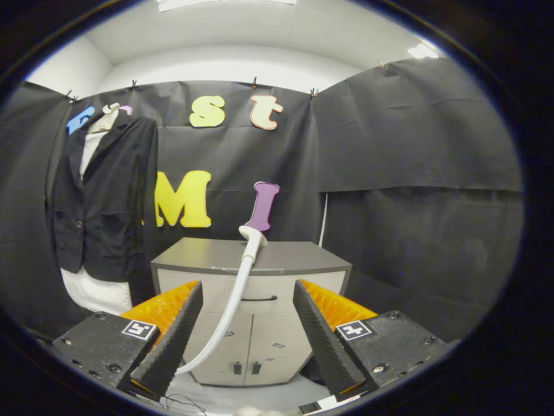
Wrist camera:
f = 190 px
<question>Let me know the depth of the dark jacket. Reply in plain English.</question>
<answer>The camera's distance to the dark jacket comes out to 344 millimetres.</answer>
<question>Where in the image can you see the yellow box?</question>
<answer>This image doesn't seem to have a yellow box in it.</answer>
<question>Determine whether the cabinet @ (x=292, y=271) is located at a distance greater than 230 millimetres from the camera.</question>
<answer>Yes.</answer>
